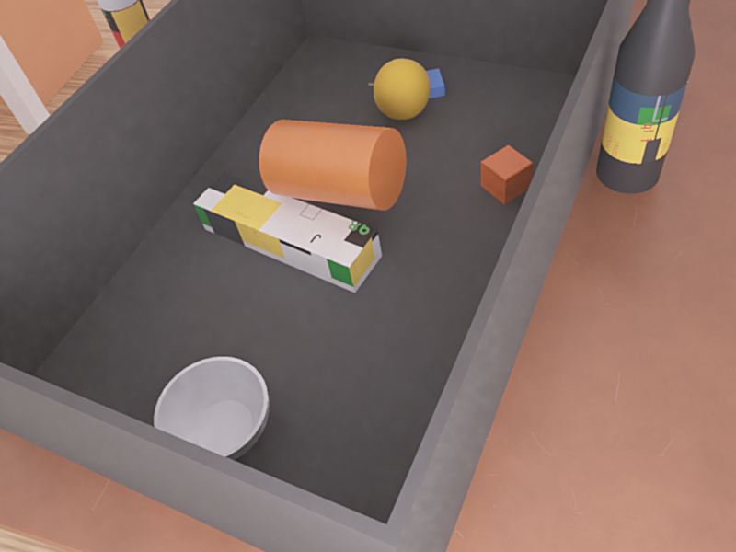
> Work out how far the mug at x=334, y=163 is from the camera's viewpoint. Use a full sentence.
The mug at x=334, y=163 lies at roughly 57.3 cm from the camera.
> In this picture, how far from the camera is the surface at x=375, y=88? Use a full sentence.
The photo places the surface at x=375, y=88 at a depth of 72.5 cm.
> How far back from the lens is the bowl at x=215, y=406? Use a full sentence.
In this image, the depth of the bowl at x=215, y=406 is roughly 55.7 cm.
